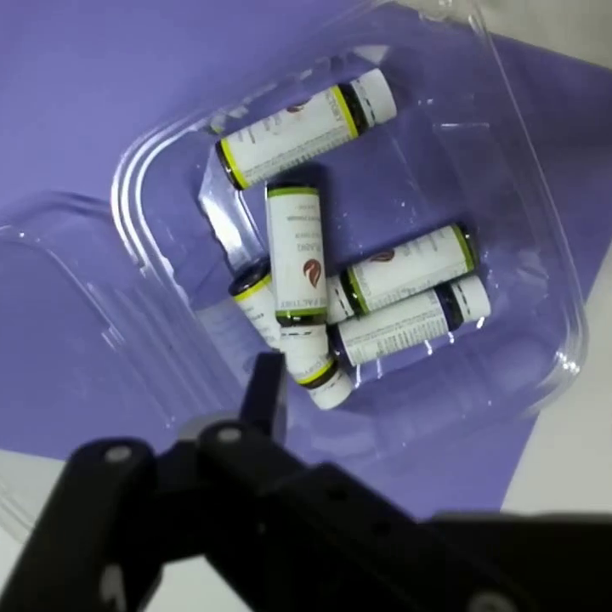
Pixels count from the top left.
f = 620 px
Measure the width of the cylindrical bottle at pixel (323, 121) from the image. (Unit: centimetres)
Around 2.2 cm, I'd say.
